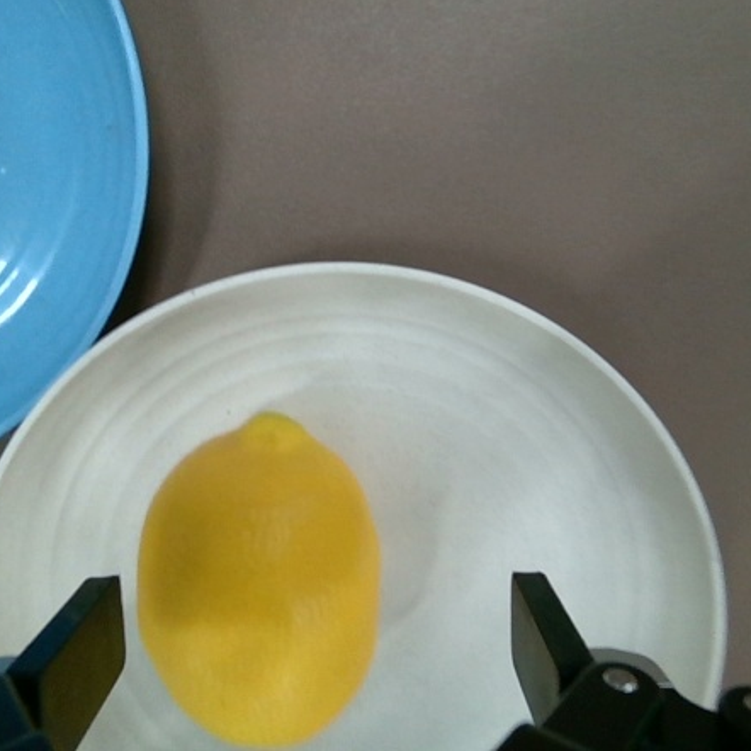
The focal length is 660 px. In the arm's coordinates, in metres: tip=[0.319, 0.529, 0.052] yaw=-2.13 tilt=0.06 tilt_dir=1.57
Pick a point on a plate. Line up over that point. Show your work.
Plate: at (502, 452)
Where the gripper would land: (320, 572)
Error right in the image: about 0.052 m
Error up in the image: about 0.022 m
Image right, in the arm's axes = (cos(yaw), sin(yaw)) = (cos(-2.13), sin(-2.13)) = (-0.531, -0.848)
Image up, in the arm's axes = (-sin(yaw), cos(yaw)) = (0.848, -0.531)
Move = error right * image right + error up * image up = 0.052 * (-0.531, -0.848) + 0.022 * (0.848, -0.531) = (-0.009, -0.056) m
Target = tip + move = (0.319, 0.529) + (-0.009, -0.056) = (0.310, 0.473) m
Distance to move = sqrt((-0.009)^2 + (-0.056)^2) = 0.057 m
Already lined up (within 0.02 m)? 0.057 >= 0.02, so no
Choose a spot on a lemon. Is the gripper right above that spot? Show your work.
Lemon: at (260, 546)
Where the gripper would land: (320, 572)
Error right in the image: about -0.015 m
Error up in the image: about 0.008 m
Image right, in the arm's axes = (cos(yaw), sin(yaw)) = (cos(-2.13), sin(-2.13)) = (-0.531, -0.848)
Image up, in the arm's axes = (-sin(yaw), cos(yaw)) = (0.848, -0.531)
Move = error right * image right + error up * image up = -0.015 * (-0.531, -0.848) + 0.008 * (0.848, -0.531) = (0.015, 0.008) m
Target = tip + move = (0.319, 0.529) + (0.015, 0.008) = (0.334, 0.537) m
Distance to move = sqrt(0.015^2 + 0.008^2) = 0.017 m
Lined up (within 0.02 m)? 0.017 < 0.02, so yes
